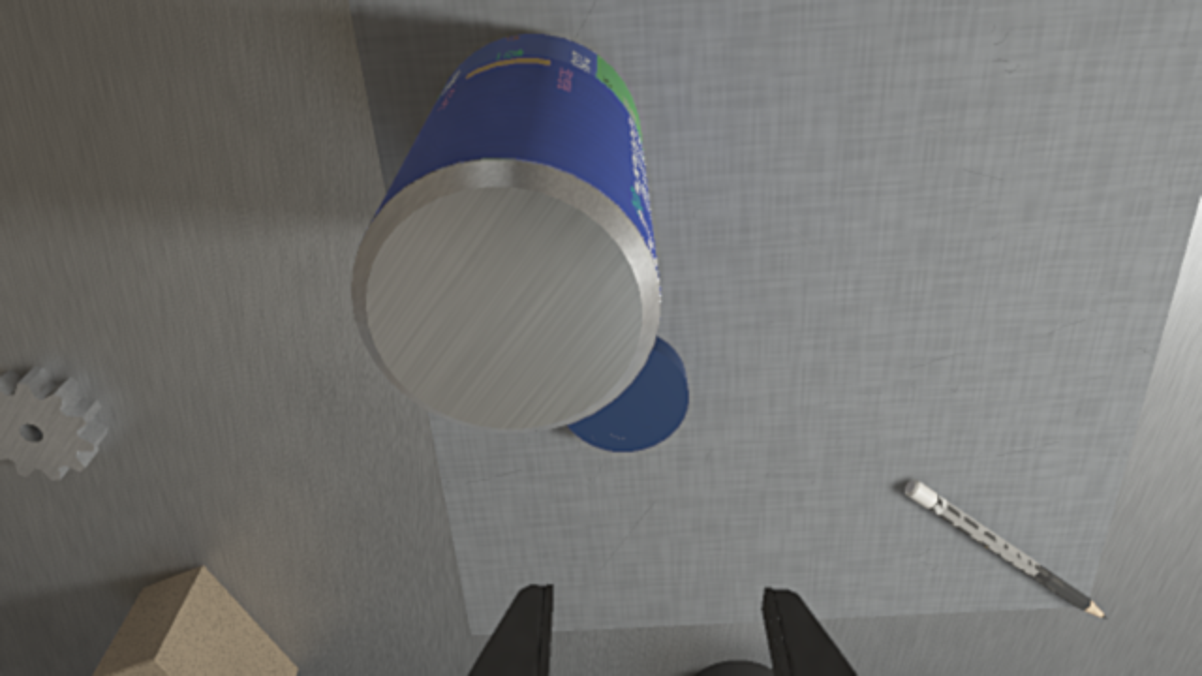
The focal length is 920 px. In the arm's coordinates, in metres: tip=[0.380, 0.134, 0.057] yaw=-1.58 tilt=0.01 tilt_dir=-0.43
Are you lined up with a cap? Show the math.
Cap: pixel (641, 406)
Spot straight below the gripper: (639, 342)
Offset right in the picture ~ 0.008 m
Offset up in the picture ~ -0.092 m
Picture right, in the arm's axes = (cos(yaw), sin(yaw)) = (cos(-1.58), sin(-1.58)) = (-0.009, -1.000)
Picture up, in the arm's axes = (-sin(yaw), cos(yaw)) = (1.000, -0.009)
Move = offset right * picture right + offset up * picture up = 0.008 * (-0.009, -1.000) + (-0.092) * (1.000, -0.009) = (-0.092, -0.007) m
Goal = tip + move = (0.380, 0.134) + (-0.092, -0.007) = (0.288, 0.127) m
Distance to move = sqrt((-0.092)**2 + (-0.007)**2) = 0.092 m
Lined up (within 0.02 m)? 0.092 >= 0.02, so no
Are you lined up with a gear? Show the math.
Gear: pixel (46, 425)
Spot straight below the gripper: (639, 342)
Offset right in the picture ~ -0.213 m
Offset up in the picture ~ -0.105 m
Picture right, in the arm's axes = (cos(yaw), sin(yaw)) = (cos(-1.58), sin(-1.58)) = (-0.009, -1.000)
Picture up, in the arm's axes = (-sin(yaw), cos(yaw)) = (1.000, -0.009)
Move = offset right * picture right + offset up * picture up = -0.213 * (-0.009, -1.000) + (-0.105) * (1.000, -0.009) = (-0.103, 0.214) m
Goal = tip + move = (0.380, 0.134) + (-0.103, 0.214) = (0.277, 0.348) m
Distance to move = sqrt((-0.103)**2 + 0.214**2) = 0.237 m
Lined up (within 0.02 m)? 0.237 >= 0.02, so no
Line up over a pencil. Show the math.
Pencil: pixel (1000, 547)
Spot straight below the gripper: (639, 342)
Offset right in the picture ~ 0.160 m
Offset up in the picture ~ -0.163 m
Picture right, in the arm's axes = (cos(yaw), sin(yaw)) = (cos(-1.58), sin(-1.58)) = (-0.009, -1.000)
Picture up, in the arm's axes = (-sin(yaw), cos(yaw)) = (1.000, -0.009)
Move = offset right * picture right + offset up * picture up = 0.160 * (-0.009, -1.000) + (-0.163) * (1.000, -0.009) = (-0.164, -0.159) m
Goal = tip + move = (0.380, 0.134) + (-0.164, -0.159) = (0.216, -0.025) m
Distance to move = sqrt((-0.164)**2 + (-0.159)**2) = 0.228 m
Lined up before moving (within 0.02 m)? 0.228 >= 0.02, so no
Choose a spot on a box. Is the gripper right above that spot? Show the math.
Box: pixel (192, 633)
Spot straight below the gripper: (639, 342)
Offset right in the picture ~ -0.170 m
Offset up in the picture ~ -0.195 m
Picture right, in the arm's axes = (cos(yaw), sin(yaw)) = (cos(-1.58), sin(-1.58)) = (-0.009, -1.000)
Picture up, in the arm's axes = (-sin(yaw), cos(yaw)) = (1.000, -0.009)
Move = offset right * picture right + offset up * picture up = -0.170 * (-0.009, -1.000) + (-0.195) * (1.000, -0.009) = (-0.193, 0.172) m
Goal = tip + move = (0.380, 0.134) + (-0.193, 0.172) = (0.187, 0.306) m
Distance to move = sqrt((-0.193)**2 + 0.172**2) = 0.259 m
Lined up (within 0.02 m)? 0.259 >= 0.02, so no
